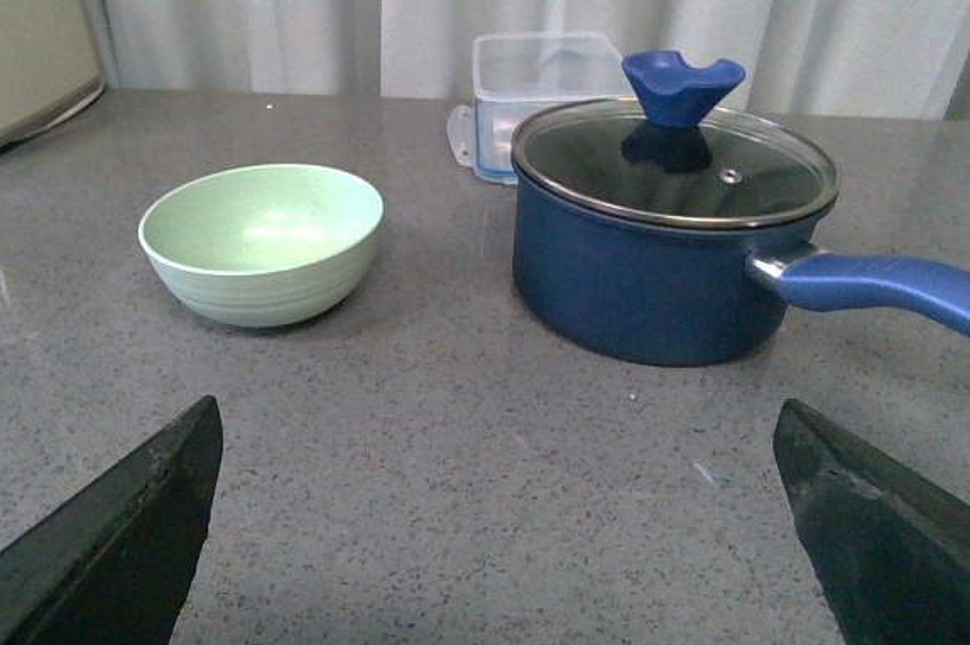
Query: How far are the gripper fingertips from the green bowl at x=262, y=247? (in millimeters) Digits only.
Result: 354
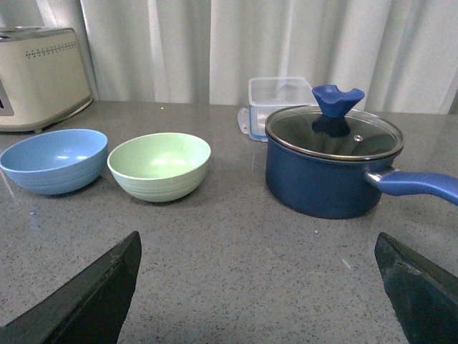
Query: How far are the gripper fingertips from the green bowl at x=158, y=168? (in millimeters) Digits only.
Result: 355
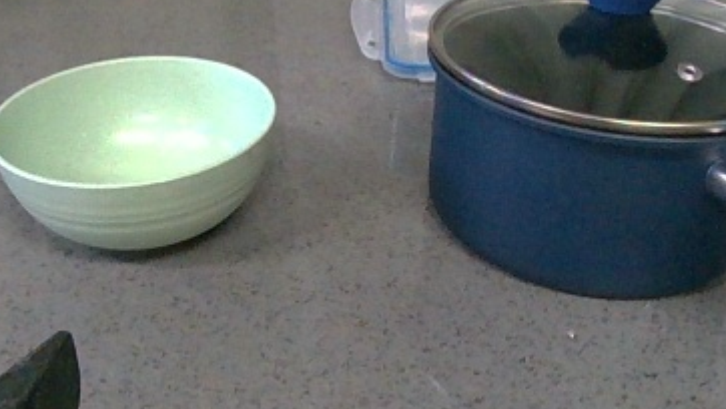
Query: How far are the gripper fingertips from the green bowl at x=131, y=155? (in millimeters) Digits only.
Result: 354
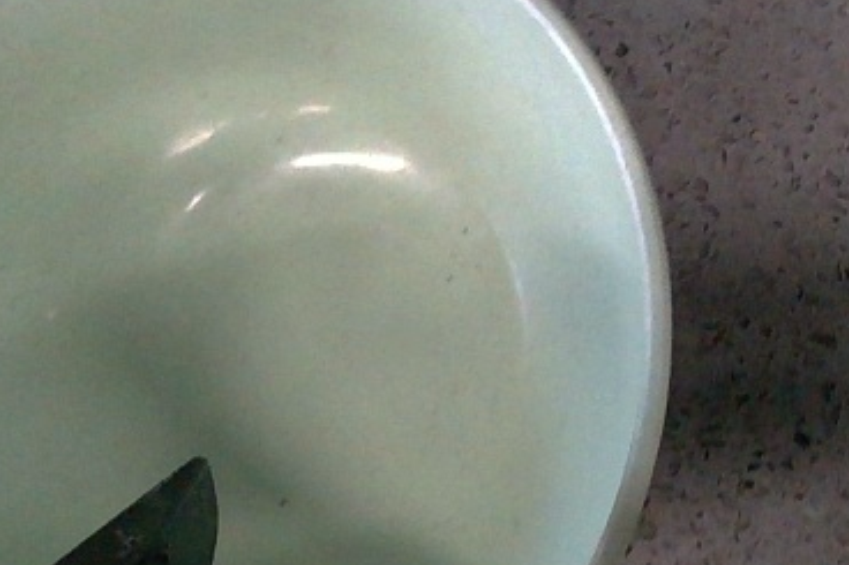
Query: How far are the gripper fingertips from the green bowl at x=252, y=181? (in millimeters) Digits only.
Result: 98
